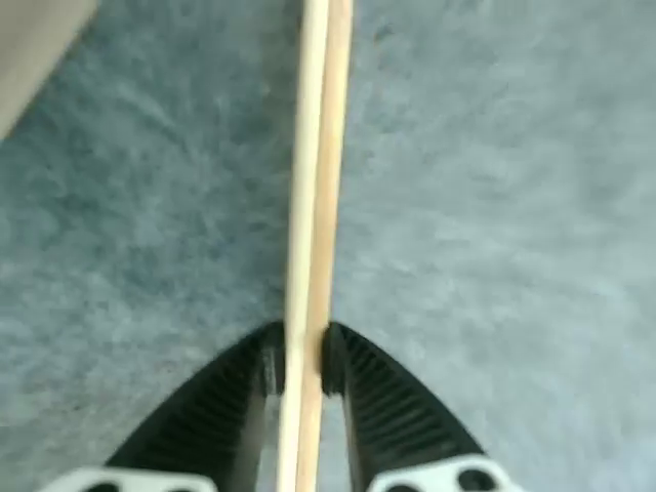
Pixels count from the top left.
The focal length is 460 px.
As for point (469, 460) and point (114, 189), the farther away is point (114, 189).
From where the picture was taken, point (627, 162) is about 15.6 cm away.
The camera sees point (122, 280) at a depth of 12.5 cm.
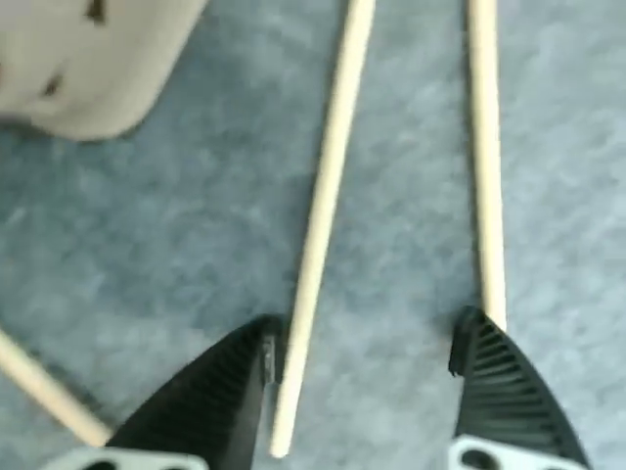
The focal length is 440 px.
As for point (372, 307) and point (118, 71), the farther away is point (372, 307).
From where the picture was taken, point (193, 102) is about 11.8 cm away.
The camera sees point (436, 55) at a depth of 12.0 cm.
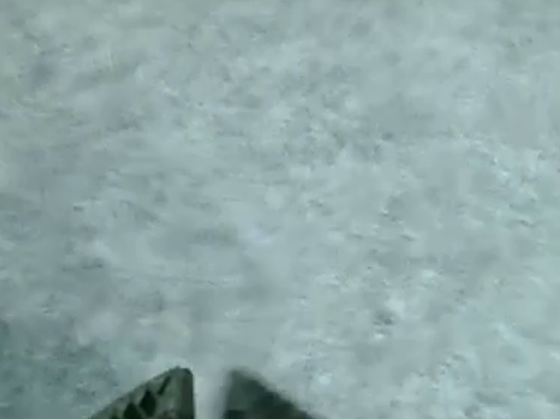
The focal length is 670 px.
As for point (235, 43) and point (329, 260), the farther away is point (235, 43).
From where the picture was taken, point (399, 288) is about 19.6 cm away.
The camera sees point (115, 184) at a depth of 19.8 cm.
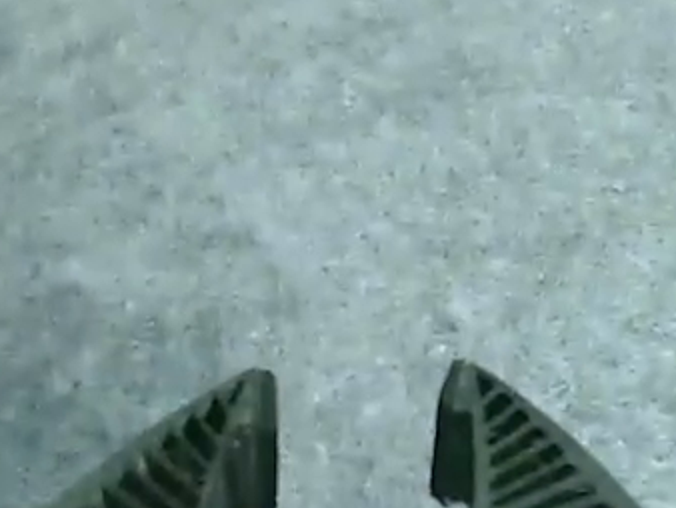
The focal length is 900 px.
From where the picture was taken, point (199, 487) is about 10.7 cm away.
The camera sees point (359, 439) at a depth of 18.8 cm.
